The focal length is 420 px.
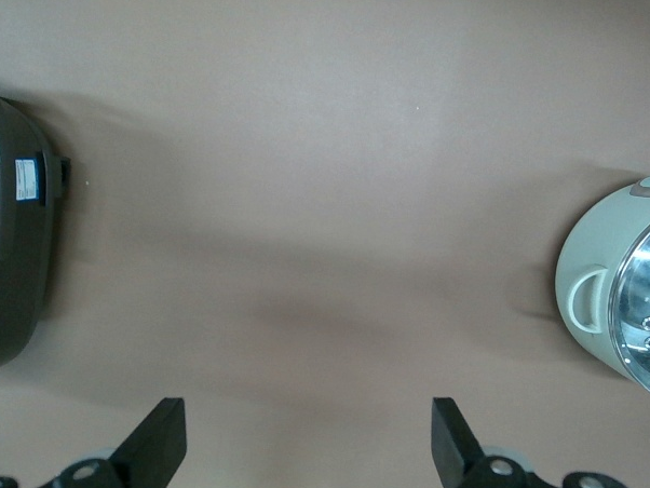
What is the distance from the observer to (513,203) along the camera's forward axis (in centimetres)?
53.7

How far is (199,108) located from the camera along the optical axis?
1.770 feet

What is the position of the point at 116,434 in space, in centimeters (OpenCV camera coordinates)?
(-31.3, 28.6, 62.7)

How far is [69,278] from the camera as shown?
0.589 metres

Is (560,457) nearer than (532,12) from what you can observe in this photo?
No

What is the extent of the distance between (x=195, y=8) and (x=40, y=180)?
279mm

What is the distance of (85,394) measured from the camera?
0.618 m

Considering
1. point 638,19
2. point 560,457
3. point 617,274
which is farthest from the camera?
point 560,457

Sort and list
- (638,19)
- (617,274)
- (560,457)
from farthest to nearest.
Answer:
(560,457) > (638,19) > (617,274)

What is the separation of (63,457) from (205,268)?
1.245 feet

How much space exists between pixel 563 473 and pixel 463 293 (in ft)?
1.050

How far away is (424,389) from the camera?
0.589 m

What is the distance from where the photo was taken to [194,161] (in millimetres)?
552

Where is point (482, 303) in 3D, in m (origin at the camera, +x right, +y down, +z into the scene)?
(0.214, 0.082, 0.563)

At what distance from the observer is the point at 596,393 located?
57.6cm

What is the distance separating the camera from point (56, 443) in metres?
0.635

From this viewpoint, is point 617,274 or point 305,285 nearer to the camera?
point 617,274

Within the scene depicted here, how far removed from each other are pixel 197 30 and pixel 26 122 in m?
0.230

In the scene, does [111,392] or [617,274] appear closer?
[617,274]

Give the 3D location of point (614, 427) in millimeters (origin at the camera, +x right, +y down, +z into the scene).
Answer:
(418, 264, 583)

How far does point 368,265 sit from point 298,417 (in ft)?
0.815

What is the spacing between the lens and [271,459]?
2.036ft

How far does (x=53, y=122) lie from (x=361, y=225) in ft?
1.391
